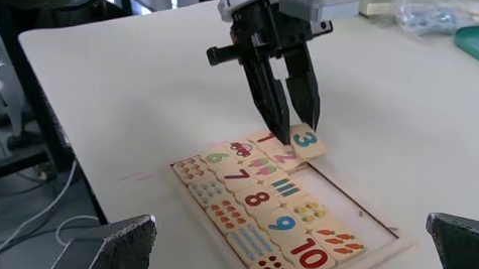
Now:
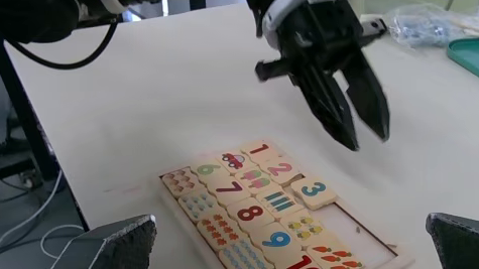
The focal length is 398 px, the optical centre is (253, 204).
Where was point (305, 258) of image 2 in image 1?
[309, 240]
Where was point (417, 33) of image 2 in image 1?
[425, 21]
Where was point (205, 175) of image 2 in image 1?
[214, 163]
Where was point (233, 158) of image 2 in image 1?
[241, 147]
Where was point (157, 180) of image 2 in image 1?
[168, 169]
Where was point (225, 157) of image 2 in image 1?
[233, 146]
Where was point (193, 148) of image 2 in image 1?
[202, 138]
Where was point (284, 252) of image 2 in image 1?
[290, 235]
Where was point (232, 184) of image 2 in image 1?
[240, 172]
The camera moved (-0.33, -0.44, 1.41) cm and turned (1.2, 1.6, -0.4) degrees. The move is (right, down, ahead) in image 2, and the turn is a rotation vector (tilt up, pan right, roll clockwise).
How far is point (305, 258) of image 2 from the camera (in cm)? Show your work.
In image 1: (309, 240)
Lens distortion: small
Without the rotation = (309, 240) rotated by (-1.2, -1.6, 0.4) degrees = (298, 249)
Parallax in y = 249 - 258 = -9 px, too small to triangulate
Depth ~ 27.9 cm
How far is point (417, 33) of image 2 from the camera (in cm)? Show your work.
In image 1: (425, 21)
Lens distortion: small
Without the rotation = (425, 21) rotated by (-1.2, -1.6, 0.4) degrees = (412, 34)
Parallax in x = 412 - 417 = -5 px, too small to triangulate
Depth ~ 61.2 cm
